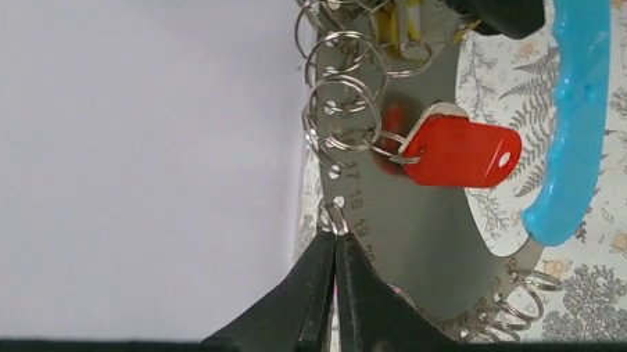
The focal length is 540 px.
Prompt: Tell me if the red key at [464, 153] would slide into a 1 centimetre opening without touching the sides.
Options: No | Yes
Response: No

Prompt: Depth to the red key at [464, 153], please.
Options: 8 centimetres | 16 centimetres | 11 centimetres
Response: 16 centimetres

